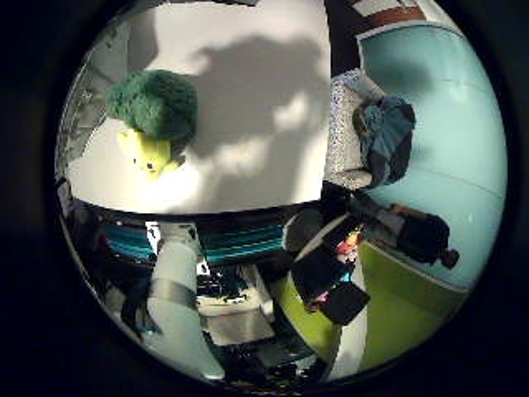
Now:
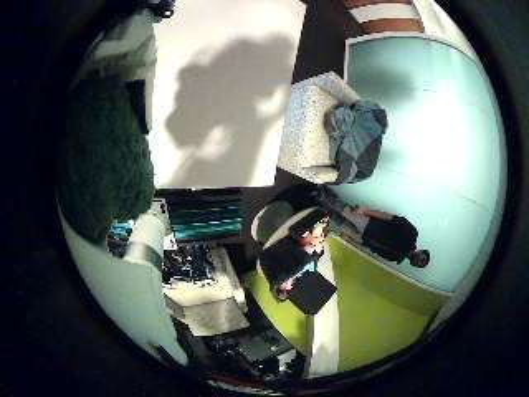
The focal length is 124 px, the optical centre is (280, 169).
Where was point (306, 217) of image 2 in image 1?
[339, 225]
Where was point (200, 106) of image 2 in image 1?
[232, 112]
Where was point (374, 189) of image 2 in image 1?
[405, 190]
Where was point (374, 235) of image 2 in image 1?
[409, 237]
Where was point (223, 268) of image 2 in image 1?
[254, 283]
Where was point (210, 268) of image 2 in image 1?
[243, 286]
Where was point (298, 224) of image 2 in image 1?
[331, 233]
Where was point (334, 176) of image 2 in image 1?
[369, 179]
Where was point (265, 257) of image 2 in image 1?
[297, 269]
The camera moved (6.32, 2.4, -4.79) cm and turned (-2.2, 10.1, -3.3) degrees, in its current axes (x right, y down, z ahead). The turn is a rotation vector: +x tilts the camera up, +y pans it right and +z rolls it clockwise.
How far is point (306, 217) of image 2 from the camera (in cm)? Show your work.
Same point in image 1: (339, 225)
Lens distortion: too large to triangulate
Depth by eye ≈ 102.1 cm
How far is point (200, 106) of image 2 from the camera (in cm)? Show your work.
Same point in image 1: (232, 112)
Lens distortion: too large to triangulate
Depth by eye ≈ 22.6 cm
